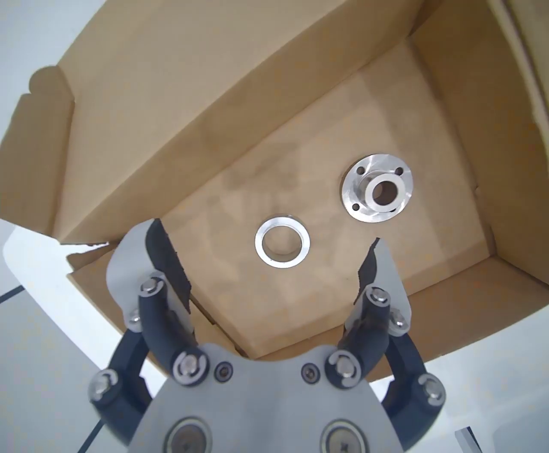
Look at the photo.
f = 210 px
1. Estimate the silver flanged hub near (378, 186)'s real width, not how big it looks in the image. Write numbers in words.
fifty-eight millimetres
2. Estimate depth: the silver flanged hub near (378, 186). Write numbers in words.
one hundred sixty-three millimetres
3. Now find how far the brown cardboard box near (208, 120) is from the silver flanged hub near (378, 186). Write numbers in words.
one hundred thirty-five millimetres
